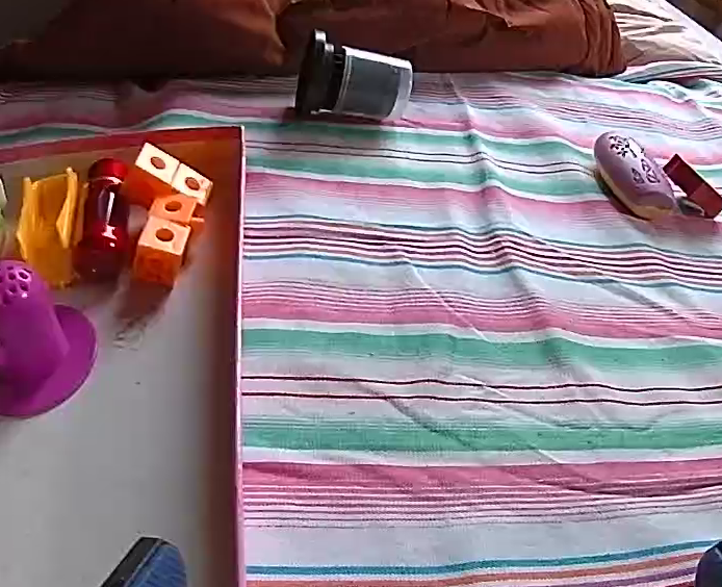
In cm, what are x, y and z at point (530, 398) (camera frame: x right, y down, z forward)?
(6.7, 4.1, 24.5)

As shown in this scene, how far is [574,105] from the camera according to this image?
0.46 metres

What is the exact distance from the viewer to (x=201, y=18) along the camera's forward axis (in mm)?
401

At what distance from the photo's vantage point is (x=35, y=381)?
22.2cm

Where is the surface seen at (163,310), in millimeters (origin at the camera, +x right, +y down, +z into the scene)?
(-83, 6, 258)

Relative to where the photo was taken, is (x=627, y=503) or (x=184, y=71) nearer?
(x=627, y=503)

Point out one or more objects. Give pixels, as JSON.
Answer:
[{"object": "pink tray", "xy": [243, 464]}]

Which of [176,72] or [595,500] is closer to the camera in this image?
[595,500]

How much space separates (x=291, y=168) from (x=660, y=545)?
0.876ft

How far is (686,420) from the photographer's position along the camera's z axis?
24.1 cm

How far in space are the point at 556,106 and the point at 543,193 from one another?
126 millimetres

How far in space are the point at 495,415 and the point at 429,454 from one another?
3.3cm

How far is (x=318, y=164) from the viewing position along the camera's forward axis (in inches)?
14.21

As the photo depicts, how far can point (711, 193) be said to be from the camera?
0.35m

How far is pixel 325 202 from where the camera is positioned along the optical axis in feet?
1.08

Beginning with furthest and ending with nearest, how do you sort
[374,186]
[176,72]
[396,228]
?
[176,72]
[374,186]
[396,228]

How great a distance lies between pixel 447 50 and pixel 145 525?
399mm

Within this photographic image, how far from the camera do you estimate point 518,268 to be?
0.990ft
